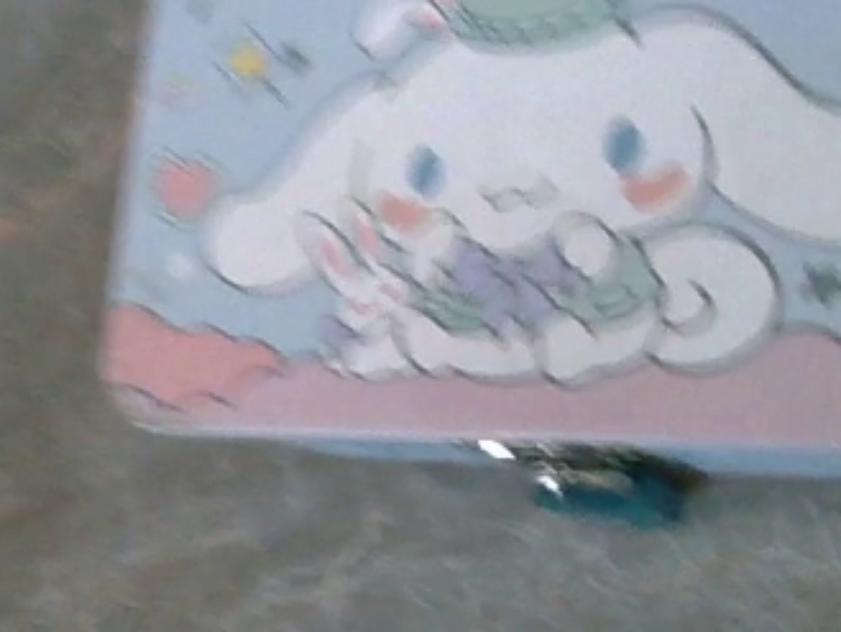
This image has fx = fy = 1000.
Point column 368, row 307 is 7.5 cm above the tabletop.
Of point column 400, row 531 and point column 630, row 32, point column 400, row 531 is lower.
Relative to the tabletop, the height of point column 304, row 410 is 7.4 cm.
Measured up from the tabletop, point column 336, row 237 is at 7.5 cm.
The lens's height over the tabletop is 21.7 cm.
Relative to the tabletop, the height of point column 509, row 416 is 7.4 cm.
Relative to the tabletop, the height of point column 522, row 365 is 7.4 cm.
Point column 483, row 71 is 7.5 cm above the tabletop.
